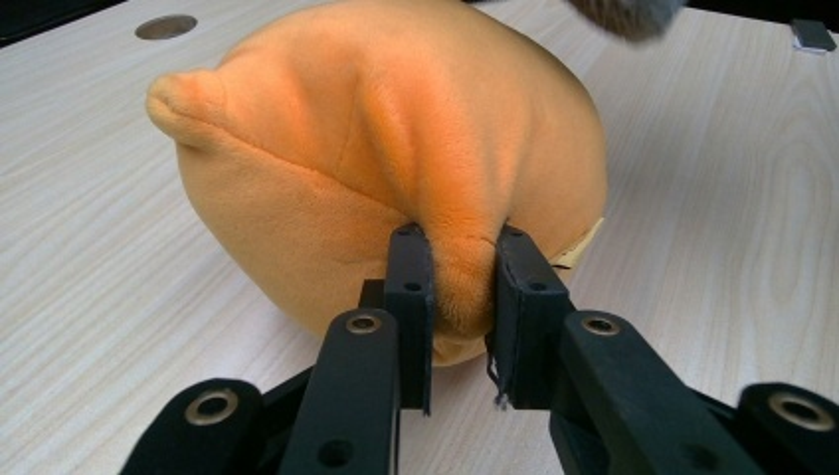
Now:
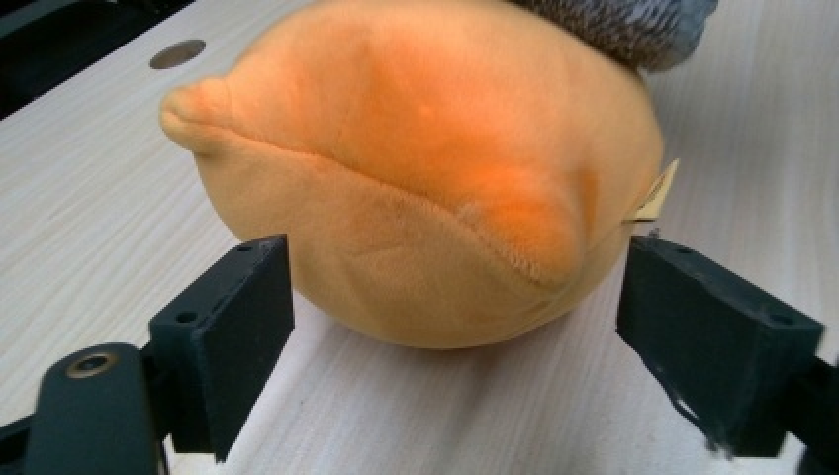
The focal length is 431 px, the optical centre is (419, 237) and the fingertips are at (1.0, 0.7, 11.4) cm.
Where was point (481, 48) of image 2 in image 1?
[461, 95]
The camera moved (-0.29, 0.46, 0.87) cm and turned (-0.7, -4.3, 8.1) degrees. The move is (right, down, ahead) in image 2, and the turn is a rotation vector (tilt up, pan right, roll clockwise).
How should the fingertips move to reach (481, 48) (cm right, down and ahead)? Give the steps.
In image 1: (461, 95)
Lens distortion: small
With the camera's turn undone = (461, 95) rotated by (0.7, 4.3, -8.1) degrees = (473, 81)
Shift in y = 81 - 48 = 33 px
Pixels from centre = 81 - 237 = -156 px
Depth = (focal length * move down - pixels from centre * move ahead) / shift = (431 * 0.46 - (-156) * 0.87) / 33 = (198.26 - (-135.72)) / 33 = 333.98 / 33 = 10.1 cm
Right of the camera = (x - centre x) * depth / focal length = (481 - 419) * 10.1 / 431 = 1.5 cm
Down from the camera = (y - centre y) * depth / focal length = (48 - 237) * 10.1 / 431 = -4.4 cm
Offset = (right, down, depth) - fingertips = (1.5, -4.4, 10.1) - (1.0, 0.7, 11.4) = (0.5, -5.1, -1.3) cm
Between the fingers? no
